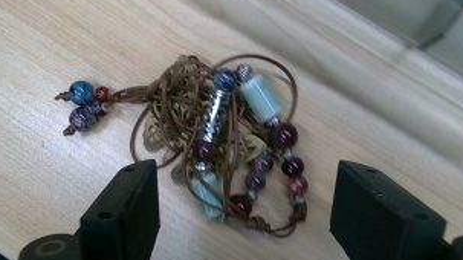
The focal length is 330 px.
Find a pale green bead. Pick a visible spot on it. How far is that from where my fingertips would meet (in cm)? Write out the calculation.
Where the fingertips would meet: pixel (245, 192), depth ≈ 11.2 cm
Pale green bead: pixel (262, 100), depth ≈ 11.6 cm
Forward = object depth - fingertip depth = 11.6 - 11.2 = 0.4 cm
Right of the fingertips ≈ 0.6 cm
Down from the fingertips ≈ -3.2 cm
Distance = √(forward² + right² + down²) = √(0.4² + 0.6² + (-3.2)²) = 3.3 cm
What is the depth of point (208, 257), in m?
0.14
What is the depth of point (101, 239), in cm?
6.7
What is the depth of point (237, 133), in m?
0.12
